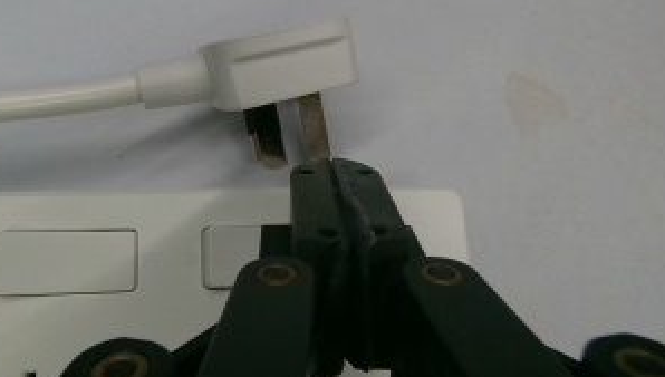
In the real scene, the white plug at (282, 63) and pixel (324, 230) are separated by 47 mm, point to point.
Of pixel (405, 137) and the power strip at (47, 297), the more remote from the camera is pixel (405, 137).
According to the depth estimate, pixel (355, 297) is 81 mm from the camera.
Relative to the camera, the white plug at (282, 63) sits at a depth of 111 mm.
